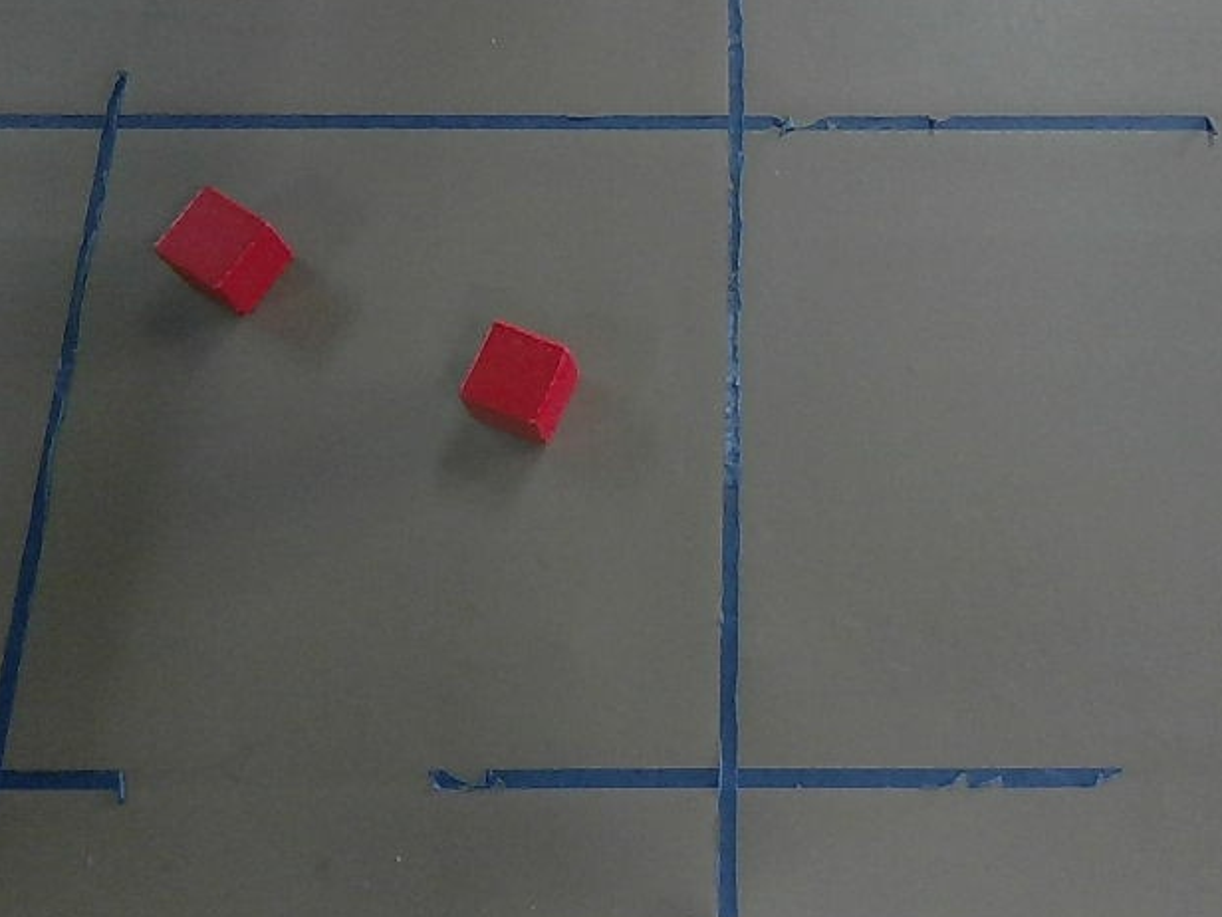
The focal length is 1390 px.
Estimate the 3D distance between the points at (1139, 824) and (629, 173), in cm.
48.4
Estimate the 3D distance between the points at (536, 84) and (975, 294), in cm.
31.4
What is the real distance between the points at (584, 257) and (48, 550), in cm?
34.9
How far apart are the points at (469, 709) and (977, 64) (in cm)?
50.8
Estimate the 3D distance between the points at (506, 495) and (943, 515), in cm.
25.5
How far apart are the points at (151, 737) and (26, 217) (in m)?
0.335
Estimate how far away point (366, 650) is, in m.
0.781
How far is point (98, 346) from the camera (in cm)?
83.8
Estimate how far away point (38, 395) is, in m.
0.826
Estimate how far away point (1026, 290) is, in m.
0.857
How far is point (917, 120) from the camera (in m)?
0.901
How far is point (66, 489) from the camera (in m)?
0.810
